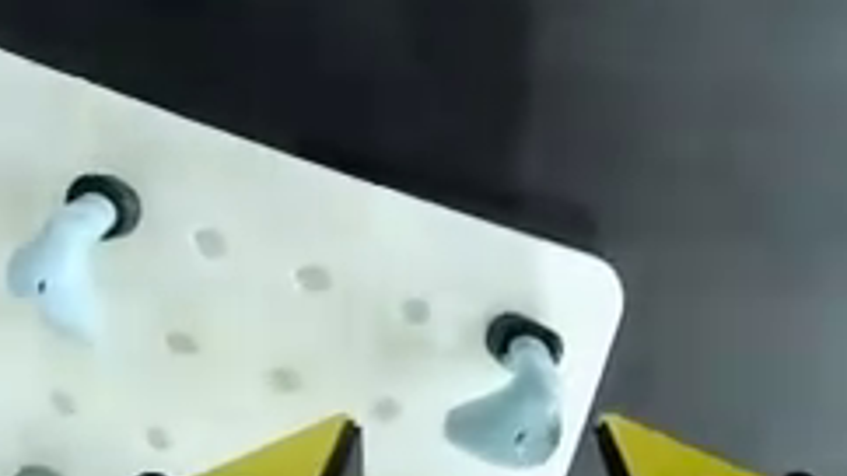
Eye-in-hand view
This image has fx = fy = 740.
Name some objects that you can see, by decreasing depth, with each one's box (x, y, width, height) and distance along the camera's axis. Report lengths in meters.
light blue plastic knob: [444, 336, 120, 133], 0.107 m
light blue plastic knob: [7, 192, 112, 151], 0.090 m

